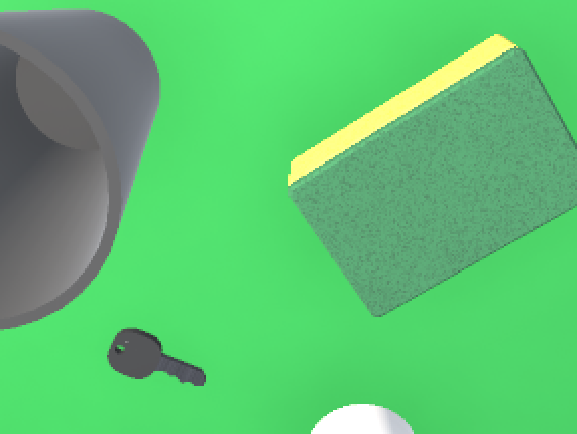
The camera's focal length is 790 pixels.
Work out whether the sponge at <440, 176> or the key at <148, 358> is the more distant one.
The key
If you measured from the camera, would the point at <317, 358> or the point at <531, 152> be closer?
The point at <531, 152>
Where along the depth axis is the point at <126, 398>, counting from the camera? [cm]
33.9 cm
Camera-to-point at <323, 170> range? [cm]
26.4 cm
